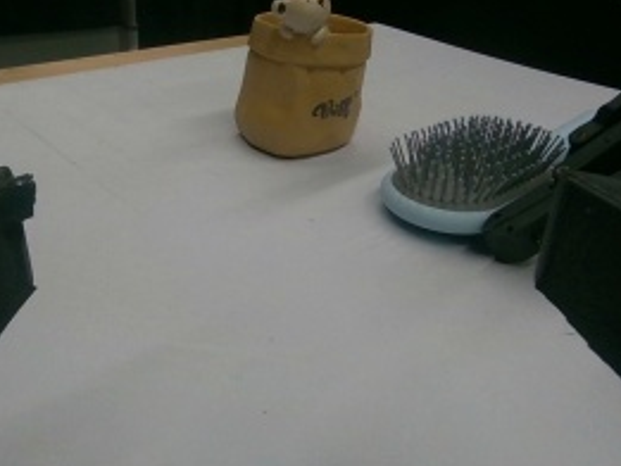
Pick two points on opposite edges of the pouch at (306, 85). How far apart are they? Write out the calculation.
True span ~ 7.6 cm
Opposite edges: (243, 75), (361, 94)
Span in pixels = sqrt((361 - 243)**2 + (94 - 75)**2) = 120 px
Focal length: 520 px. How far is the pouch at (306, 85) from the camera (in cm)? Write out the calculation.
Distance from the camera = focal length * true span / span in pixels = 520 * 7.6 / 120 = 32.9 cm
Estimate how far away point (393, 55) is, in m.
0.583
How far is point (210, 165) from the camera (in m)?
0.321
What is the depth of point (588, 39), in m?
0.649
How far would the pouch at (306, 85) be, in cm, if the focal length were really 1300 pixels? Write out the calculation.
Distance from the camera = focal length * true span / span in pixels = 1300 * 7.6 / 120 = 82.3 cm
